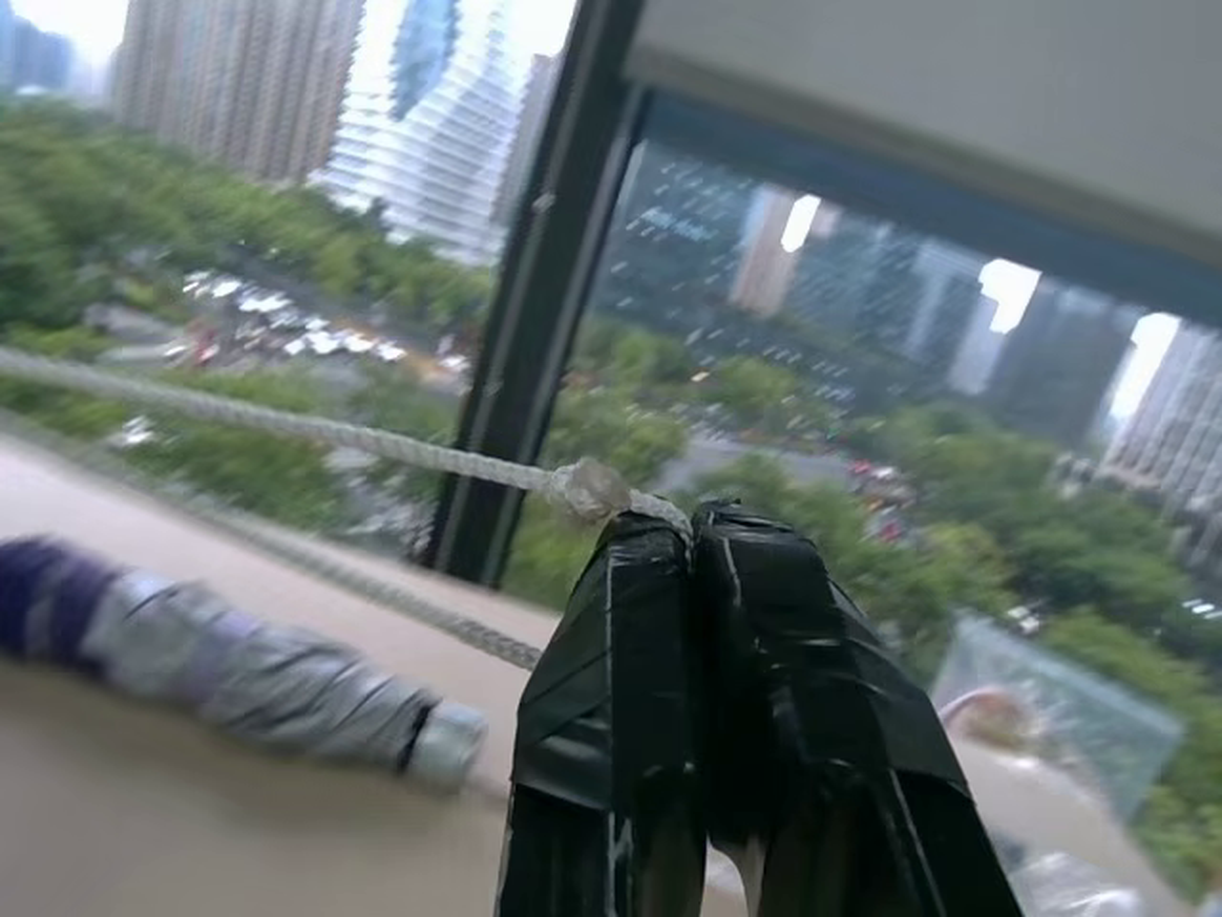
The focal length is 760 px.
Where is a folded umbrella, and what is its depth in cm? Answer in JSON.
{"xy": [230, 660], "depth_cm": 33.0}
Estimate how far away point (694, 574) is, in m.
0.080
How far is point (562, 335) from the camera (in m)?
0.845
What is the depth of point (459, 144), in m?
0.896
